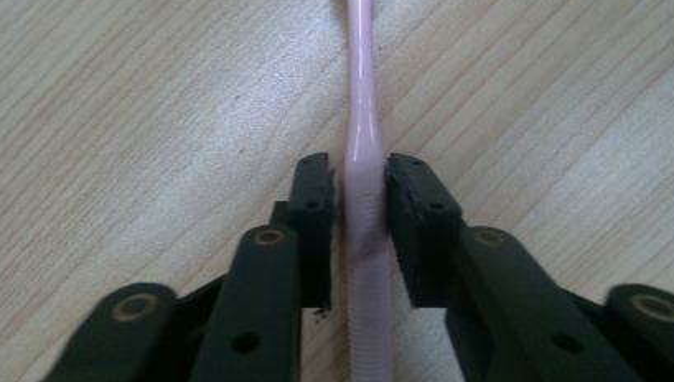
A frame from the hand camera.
1. Say how far the pink toothbrush near (365, 157) is from point (150, 35). Measure in inches.
around 2.9 inches
2. the camera and point (43, 106) more than 1.9 inches apart? (yes/no)
yes
3. What distance is there between point (269, 251) and point (43, 106)? Measure in inches.
around 3.6 inches
4. Is the pink toothbrush near (365, 157) nearer the camera than point (269, 251) is? (yes/no)
no
5. What distance separates point (409, 313) from the camera? Measure in inches.
around 4.7 inches
6. In this picture, how far from the camera is point (32, 17)? Measure in inches.
around 4.1 inches
7. How far does the camera sit from point (523, 206)? Measure in inches.
around 4.6 inches
